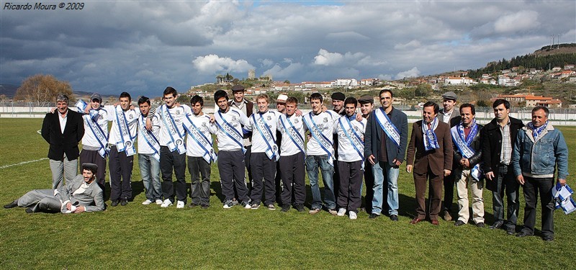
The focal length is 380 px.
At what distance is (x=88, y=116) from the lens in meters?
6.81

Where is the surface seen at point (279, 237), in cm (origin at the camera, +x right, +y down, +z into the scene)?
(-12, 144, 527)

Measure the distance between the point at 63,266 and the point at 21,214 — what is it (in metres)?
2.74

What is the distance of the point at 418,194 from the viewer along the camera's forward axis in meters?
6.13

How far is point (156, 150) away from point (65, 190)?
1614 mm

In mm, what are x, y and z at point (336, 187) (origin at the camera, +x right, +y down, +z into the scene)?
(890, 963, 6922)

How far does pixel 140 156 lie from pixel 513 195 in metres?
6.16

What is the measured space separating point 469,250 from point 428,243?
1.66 ft

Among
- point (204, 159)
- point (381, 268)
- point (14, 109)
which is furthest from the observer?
point (14, 109)

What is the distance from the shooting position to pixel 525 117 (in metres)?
40.1

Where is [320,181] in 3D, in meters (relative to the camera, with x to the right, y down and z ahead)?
(0.82, 1.18, 9.68)

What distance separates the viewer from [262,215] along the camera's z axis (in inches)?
249

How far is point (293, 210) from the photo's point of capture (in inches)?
263

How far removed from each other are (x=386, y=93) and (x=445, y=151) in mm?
1273

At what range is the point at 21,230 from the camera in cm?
555

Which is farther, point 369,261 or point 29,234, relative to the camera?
point 29,234

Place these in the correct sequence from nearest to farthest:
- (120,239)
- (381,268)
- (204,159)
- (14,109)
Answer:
(381,268)
(120,239)
(204,159)
(14,109)

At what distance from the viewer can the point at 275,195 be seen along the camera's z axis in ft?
22.8

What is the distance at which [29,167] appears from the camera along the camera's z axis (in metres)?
10.9

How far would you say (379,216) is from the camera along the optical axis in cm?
636

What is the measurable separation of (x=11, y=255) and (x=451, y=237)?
580 centimetres

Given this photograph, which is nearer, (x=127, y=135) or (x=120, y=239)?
(x=120, y=239)

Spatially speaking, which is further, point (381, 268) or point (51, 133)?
point (51, 133)
